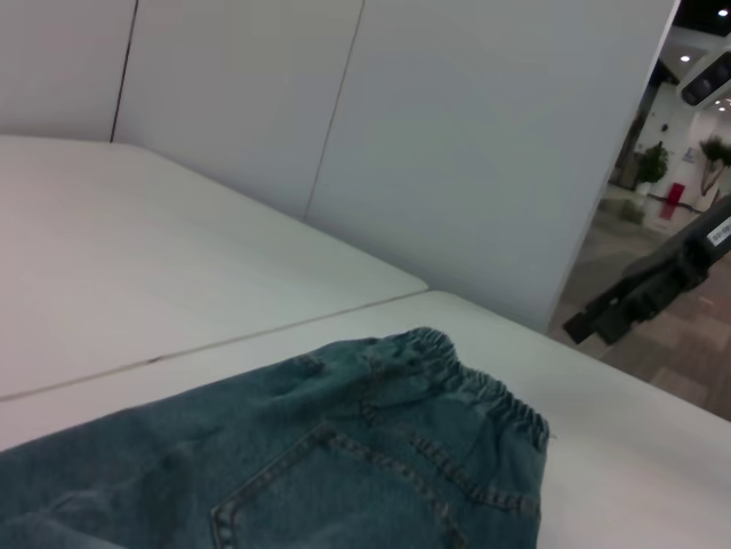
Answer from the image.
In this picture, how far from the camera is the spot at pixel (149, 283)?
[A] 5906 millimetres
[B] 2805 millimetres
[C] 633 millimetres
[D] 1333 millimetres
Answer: [C] 633 millimetres
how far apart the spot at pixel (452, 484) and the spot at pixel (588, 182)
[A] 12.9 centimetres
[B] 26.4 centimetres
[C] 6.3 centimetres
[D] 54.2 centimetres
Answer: [D] 54.2 centimetres
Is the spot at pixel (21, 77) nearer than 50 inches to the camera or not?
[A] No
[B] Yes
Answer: [B] Yes
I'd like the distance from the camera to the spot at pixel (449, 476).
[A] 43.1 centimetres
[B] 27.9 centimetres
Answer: [A] 43.1 centimetres
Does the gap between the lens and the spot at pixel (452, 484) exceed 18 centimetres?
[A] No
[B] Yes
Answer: [B] Yes
